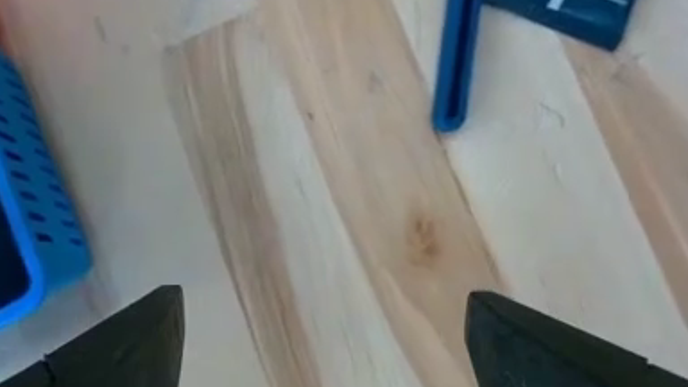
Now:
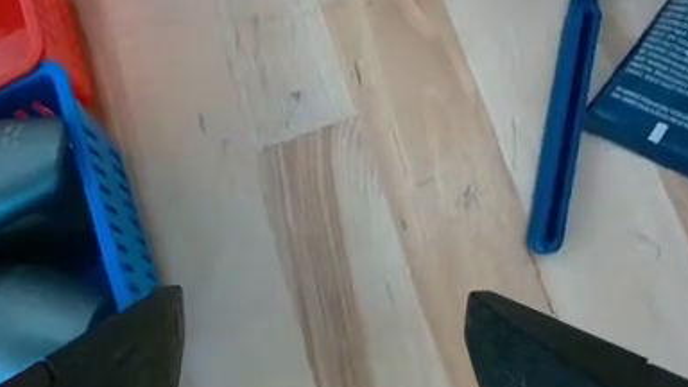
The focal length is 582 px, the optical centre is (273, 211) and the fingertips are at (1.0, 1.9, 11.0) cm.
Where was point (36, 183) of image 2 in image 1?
out of view
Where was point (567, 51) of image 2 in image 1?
out of view
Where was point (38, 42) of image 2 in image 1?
out of view
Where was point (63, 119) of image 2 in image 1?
out of view
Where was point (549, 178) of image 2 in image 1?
[449, 56]
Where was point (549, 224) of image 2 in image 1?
[451, 102]
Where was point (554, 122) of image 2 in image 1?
out of view
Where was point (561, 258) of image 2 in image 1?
[466, 135]
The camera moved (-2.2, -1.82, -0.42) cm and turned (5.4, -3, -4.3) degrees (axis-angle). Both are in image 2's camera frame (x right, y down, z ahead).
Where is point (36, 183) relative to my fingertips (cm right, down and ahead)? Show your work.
In image 1: out of view, so can't triangulate
Depth ≈ 17.5 cm
Right of the camera = (x - centre x) · depth / focal length = (36 - 273) · 17.5 / 582 = -7.1 cm
Down from the camera = (y - centre y) · depth / focal length = (183 - 211) · 17.5 / 582 = -0.8 cm
Offset = (right, down, depth) - fingertips = (-7.1, -0.8, 17.5) - (1.0, 1.9, 11.0) = (-8.1, -2.7, 6.5) cm
If I closed now, would that point be between the fingertips? no
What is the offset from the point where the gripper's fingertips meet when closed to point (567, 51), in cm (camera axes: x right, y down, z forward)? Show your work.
In image 1: out of view, so can't triangulate
Depth ≈ 20.1 cm
Right of the camera = (x - centre x) · depth / focal length = (567 - 273) · 20.1 / 582 = 10.2 cm
Down from the camera = (y - centre y) · depth / focal length = (51 - 211) · 20.1 / 582 = -5.5 cm
Offset = (right, down, depth) - fingertips = (10.2, -5.5, 20.1) - (1.0, 1.9, 11.0) = (9.2, -7.4, 9.1) cm
If I closed now, would that point be between the fingertips? no
